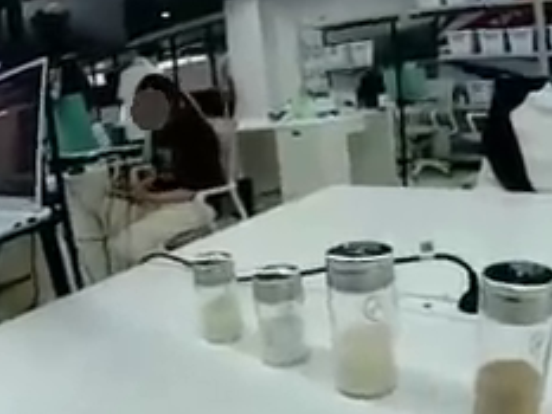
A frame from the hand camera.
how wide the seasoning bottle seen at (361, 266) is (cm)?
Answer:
Approximately 5.1cm
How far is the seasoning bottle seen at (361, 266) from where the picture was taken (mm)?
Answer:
Approximately 373mm
